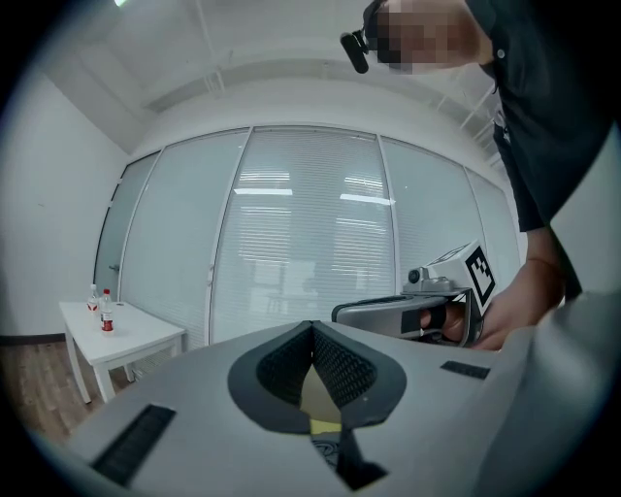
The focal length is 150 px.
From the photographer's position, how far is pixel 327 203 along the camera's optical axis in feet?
2.956

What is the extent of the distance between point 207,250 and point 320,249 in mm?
704

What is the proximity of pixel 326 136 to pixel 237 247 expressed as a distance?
1101 mm

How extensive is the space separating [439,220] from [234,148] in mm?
1722

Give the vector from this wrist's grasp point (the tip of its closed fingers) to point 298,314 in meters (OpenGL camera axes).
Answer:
(-0.074, -0.306, -0.659)

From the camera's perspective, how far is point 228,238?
2.743ft

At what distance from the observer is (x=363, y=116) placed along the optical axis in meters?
1.082

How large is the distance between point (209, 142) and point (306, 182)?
103.7 centimetres

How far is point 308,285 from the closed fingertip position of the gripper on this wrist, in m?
0.707

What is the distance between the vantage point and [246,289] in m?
0.782

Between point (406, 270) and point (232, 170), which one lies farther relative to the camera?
point (232, 170)

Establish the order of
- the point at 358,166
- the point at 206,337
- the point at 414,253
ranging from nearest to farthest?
the point at 206,337 < the point at 414,253 < the point at 358,166

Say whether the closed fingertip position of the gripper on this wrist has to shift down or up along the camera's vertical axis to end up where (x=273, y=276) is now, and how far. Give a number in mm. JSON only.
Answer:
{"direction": "down", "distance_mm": 94}

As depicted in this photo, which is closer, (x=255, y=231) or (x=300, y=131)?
(x=255, y=231)

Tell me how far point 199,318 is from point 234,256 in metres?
0.452

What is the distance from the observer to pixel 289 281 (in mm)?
801

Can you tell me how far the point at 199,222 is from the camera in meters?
0.844

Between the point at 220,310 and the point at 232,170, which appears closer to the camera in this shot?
the point at 220,310

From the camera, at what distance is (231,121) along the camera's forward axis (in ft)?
3.392

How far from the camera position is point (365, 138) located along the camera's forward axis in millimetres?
1045

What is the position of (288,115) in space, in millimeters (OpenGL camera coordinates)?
(-198, 1230, -1051)

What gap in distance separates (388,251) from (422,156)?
1.054 m

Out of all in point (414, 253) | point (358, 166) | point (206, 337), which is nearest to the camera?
point (206, 337)

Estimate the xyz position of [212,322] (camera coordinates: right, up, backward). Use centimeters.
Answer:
(-58.4, -43.4, -72.6)

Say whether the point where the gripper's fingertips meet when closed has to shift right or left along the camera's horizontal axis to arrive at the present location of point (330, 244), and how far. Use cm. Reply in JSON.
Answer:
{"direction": "right", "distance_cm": 10.9}

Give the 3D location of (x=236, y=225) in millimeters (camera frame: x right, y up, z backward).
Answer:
(-462, 152, -853)

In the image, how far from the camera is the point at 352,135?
3.431 ft
